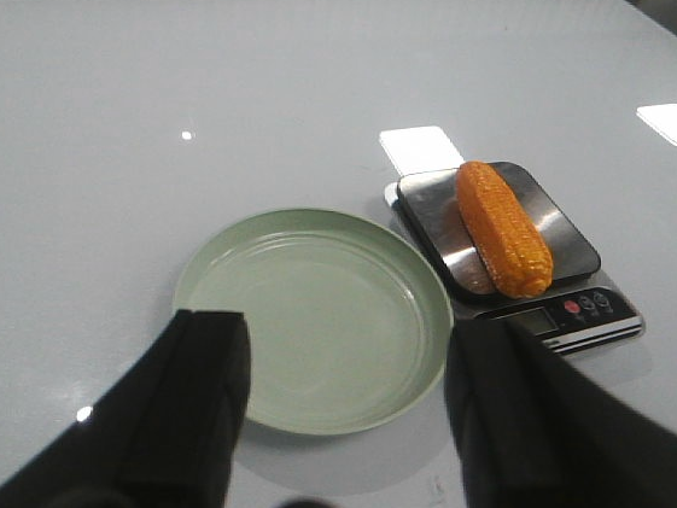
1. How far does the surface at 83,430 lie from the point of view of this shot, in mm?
about 83 mm
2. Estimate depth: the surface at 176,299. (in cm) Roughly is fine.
about 41 cm
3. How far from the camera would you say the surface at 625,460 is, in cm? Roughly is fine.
about 7 cm
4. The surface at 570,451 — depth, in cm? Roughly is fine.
about 8 cm
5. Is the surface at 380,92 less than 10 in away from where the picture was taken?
no
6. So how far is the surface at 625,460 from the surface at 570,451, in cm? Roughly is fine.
about 1 cm
